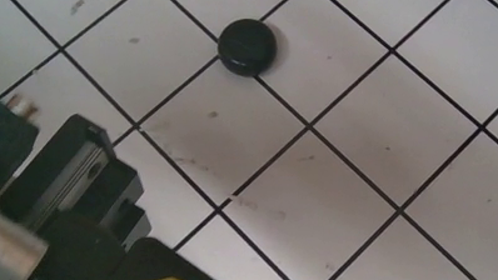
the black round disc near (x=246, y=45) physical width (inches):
1.9
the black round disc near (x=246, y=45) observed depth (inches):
15.8
